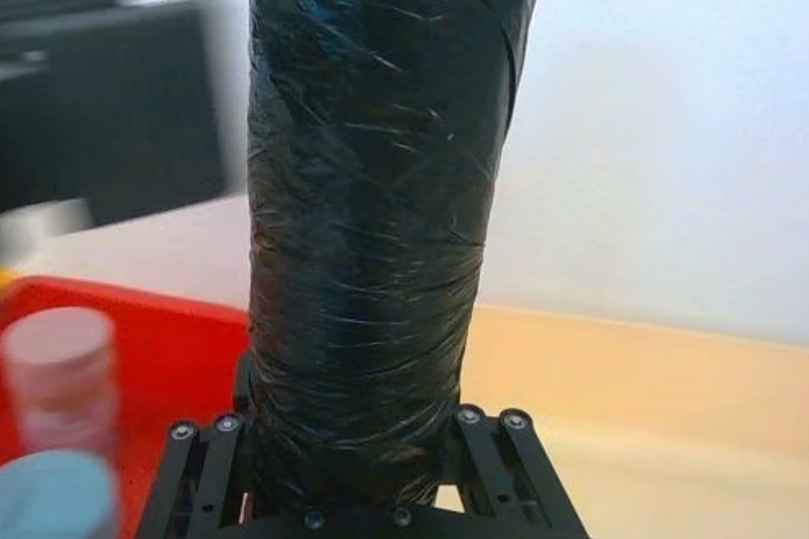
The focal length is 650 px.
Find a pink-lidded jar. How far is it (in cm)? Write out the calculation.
Pixel: (56, 353)
Edge pixels: (7, 384), (113, 378)
Apparent size = sqrt((113 - 7)^2 + (384 - 378)^2) = 106 px
Actual size ≈ 4.9 cm
Distance = focal length * actual size / apparent size = 650 * 4.9 / 106 = 30.0 cm
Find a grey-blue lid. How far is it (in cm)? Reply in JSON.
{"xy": [38, 526], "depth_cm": 21.2}
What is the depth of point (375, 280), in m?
0.109
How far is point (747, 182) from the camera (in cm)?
37.3
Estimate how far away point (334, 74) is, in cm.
9.3
